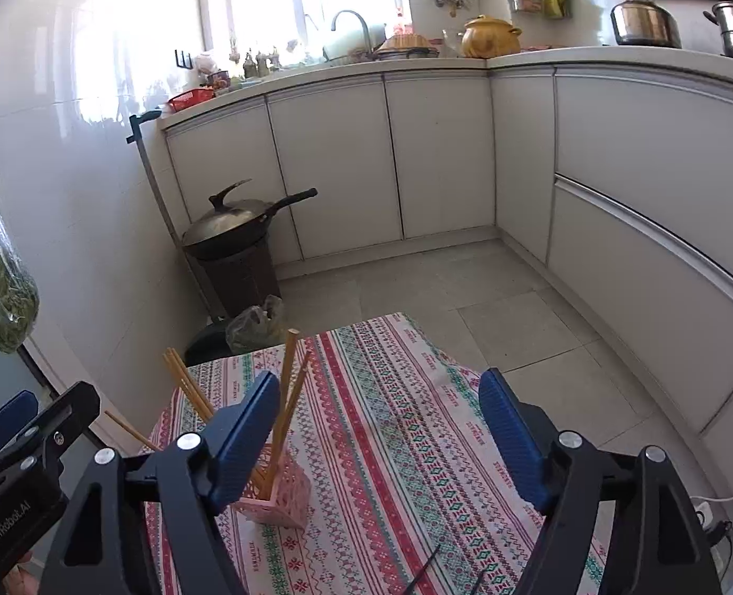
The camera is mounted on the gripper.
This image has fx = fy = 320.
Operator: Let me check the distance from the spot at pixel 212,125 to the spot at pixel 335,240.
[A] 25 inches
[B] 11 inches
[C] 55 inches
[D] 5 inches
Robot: A
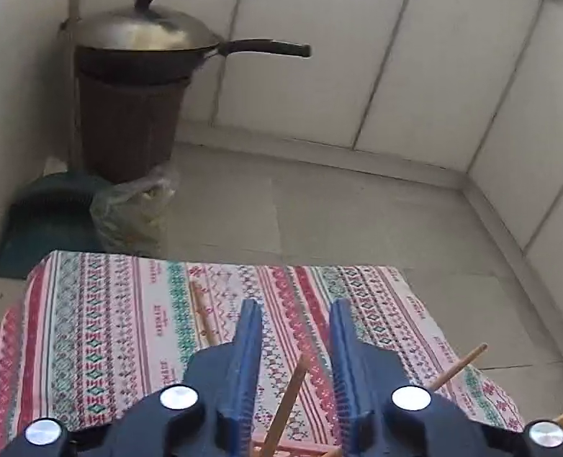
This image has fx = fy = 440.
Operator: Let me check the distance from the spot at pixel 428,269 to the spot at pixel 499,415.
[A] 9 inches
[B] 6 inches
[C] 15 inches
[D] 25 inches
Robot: D
